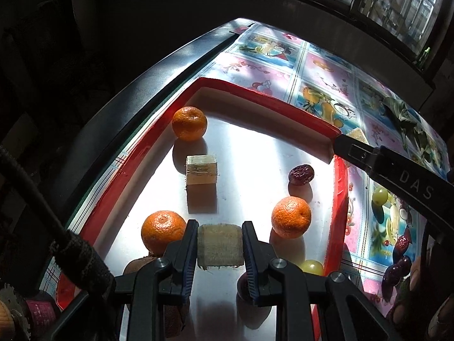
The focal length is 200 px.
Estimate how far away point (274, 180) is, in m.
0.197
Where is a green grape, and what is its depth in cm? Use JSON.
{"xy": [310, 266], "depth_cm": 13.8}
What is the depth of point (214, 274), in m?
0.146
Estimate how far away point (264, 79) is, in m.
0.296
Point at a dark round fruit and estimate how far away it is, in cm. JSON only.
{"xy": [301, 174], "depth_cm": 18.5}
